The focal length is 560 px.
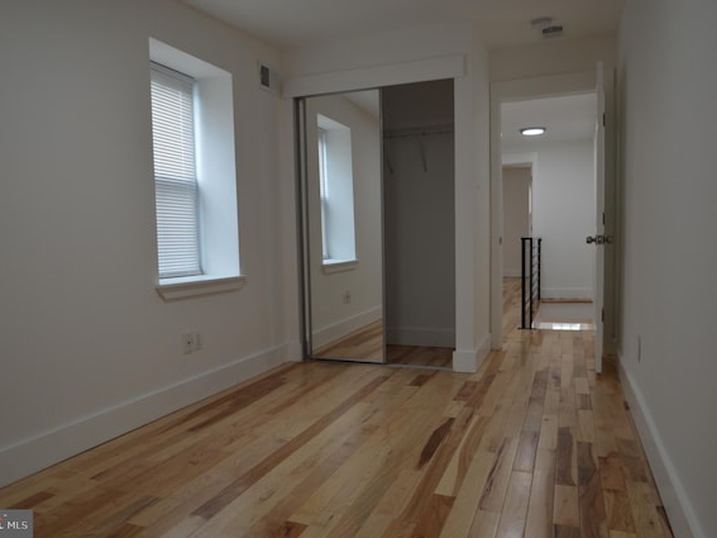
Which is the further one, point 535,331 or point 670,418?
point 535,331

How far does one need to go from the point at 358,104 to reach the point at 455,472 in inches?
109

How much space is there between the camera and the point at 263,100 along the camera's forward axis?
4.03 metres

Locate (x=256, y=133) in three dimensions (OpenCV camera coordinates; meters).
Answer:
(-0.72, -0.95, 3.93)

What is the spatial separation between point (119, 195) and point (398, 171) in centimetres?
245

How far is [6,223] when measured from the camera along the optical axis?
221 cm

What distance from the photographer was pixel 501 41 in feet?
13.8

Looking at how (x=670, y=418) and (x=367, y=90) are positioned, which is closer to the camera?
(x=670, y=418)

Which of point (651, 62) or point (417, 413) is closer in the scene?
point (651, 62)

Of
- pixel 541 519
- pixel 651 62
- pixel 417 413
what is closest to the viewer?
pixel 541 519

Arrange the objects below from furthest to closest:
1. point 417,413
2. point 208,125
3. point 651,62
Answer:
1. point 208,125
2. point 417,413
3. point 651,62

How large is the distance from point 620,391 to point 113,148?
3112mm

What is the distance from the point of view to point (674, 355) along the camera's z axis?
1.95 meters

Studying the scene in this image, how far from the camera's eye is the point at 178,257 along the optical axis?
351 cm

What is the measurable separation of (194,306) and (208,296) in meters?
0.14

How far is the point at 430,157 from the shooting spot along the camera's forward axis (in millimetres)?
4634

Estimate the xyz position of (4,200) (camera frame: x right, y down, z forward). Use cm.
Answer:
(-140, -27, 220)

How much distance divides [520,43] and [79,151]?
3.28m

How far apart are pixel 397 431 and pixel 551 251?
691cm

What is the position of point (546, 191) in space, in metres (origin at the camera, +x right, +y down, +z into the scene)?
(2.96, -1.21, 8.88)

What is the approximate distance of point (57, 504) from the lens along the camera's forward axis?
2027 mm

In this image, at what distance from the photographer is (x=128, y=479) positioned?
2.24 metres

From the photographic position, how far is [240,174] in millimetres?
3752
